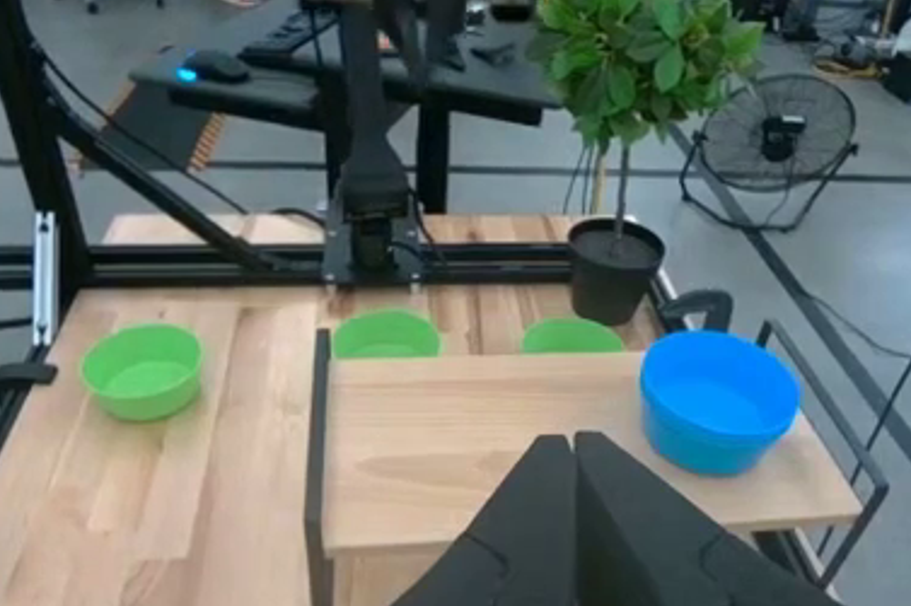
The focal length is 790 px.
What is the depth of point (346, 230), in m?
1.026
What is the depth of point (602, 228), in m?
0.997
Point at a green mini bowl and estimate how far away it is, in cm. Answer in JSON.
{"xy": [143, 363], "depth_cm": 82.9}
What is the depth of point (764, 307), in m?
2.497
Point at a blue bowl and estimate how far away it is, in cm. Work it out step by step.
Position in the image: (716, 385)
Endpoints: (643, 403), (798, 403)
Span in pixels = 798 - 643 = 155 px
Actual span ≈ 11.4 cm
Distance from the camera = focal length × actual span / span in pixels = 790 × 11.4 / 155 = 58.1 cm
